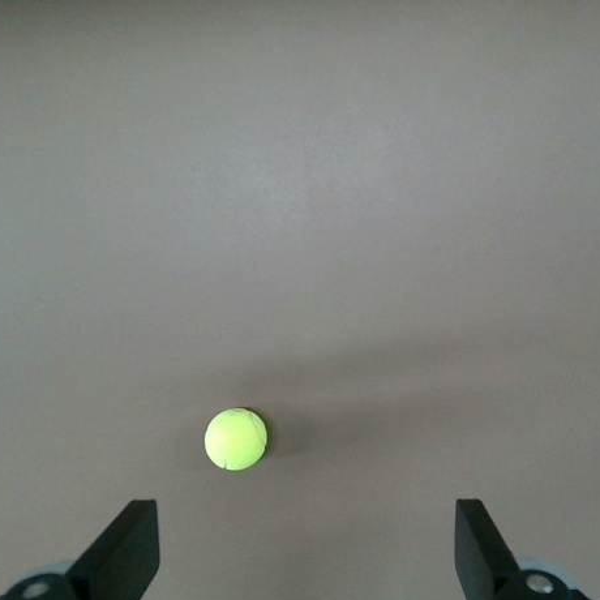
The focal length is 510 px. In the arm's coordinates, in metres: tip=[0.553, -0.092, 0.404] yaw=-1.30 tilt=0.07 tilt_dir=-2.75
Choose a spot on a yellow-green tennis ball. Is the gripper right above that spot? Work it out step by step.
Yellow-green tennis ball: pixel (236, 433)
Where the gripper would land: (328, 315)
Offset right in the picture ≈ -0.099 m
Offset up in the picture ≈ -0.116 m
Picture right, in the arm's axes = (cos(yaw), sin(yaw)) = (cos(-1.30), sin(-1.30)) = (0.267, -0.964)
Picture up, in the arm's axes = (-sin(yaw), cos(yaw)) = (0.964, 0.267)
Move = offset right * picture right + offset up * picture up = -0.099 * (0.267, -0.964) + (-0.116) * (0.964, 0.267) = (-0.138, 0.064) m
Target = tip + move = (0.553, -0.092) + (-0.138, 0.064) = (0.415, -0.028) m
Distance to move = sqrt((-0.138)^2 + 0.064^2) = 0.152 m
Lined up (within 0.02 m)? 0.152 >= 0.02, so no
